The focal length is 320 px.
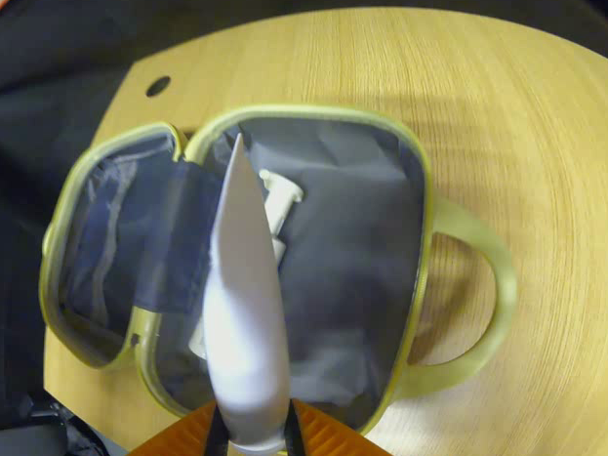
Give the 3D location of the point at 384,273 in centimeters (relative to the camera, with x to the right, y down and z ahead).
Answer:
(6.3, 3.9, 23.6)

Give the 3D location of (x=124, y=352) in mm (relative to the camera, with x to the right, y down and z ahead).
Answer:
(-164, 129, 234)

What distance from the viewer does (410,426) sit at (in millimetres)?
207

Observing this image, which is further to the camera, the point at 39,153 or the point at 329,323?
the point at 39,153

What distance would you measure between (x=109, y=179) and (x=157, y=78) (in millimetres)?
278

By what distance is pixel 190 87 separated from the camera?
1.437 ft

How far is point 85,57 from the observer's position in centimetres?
42.6

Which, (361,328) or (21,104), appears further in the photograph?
(21,104)

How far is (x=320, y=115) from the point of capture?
26.6 cm

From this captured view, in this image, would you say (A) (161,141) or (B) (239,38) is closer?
(A) (161,141)

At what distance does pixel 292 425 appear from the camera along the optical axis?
10.7cm

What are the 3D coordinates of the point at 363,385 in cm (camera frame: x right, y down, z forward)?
(4.9, 12.8, 20.1)

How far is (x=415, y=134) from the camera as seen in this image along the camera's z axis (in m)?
0.297

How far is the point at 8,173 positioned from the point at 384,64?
2.747 feet

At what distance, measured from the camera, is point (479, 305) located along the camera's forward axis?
9.10 inches

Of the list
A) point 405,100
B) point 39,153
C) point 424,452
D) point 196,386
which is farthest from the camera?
point 39,153

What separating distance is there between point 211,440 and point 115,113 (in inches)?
25.29

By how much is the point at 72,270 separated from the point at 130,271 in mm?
116

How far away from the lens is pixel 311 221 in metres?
0.281

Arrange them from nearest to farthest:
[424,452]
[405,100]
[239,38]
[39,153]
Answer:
1. [424,452]
2. [405,100]
3. [239,38]
4. [39,153]

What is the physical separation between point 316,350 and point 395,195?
6.27 inches

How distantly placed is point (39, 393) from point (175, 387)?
0.748 metres

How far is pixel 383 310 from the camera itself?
223 mm
